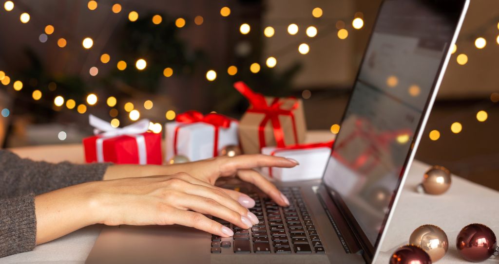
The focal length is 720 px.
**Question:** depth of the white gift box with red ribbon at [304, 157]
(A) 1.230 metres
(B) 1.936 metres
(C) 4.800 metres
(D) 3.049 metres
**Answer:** (A) 1.230 metres

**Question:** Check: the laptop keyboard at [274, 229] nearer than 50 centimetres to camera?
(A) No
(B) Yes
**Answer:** (A) No

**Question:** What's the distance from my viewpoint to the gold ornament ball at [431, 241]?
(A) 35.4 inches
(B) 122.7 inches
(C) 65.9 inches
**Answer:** (A) 35.4 inches

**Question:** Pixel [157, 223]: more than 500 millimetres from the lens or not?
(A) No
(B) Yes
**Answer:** (B) Yes

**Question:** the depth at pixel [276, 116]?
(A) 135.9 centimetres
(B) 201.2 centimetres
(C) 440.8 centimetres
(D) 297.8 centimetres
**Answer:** (A) 135.9 centimetres

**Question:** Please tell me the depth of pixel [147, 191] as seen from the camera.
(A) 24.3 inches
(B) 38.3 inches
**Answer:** (B) 38.3 inches

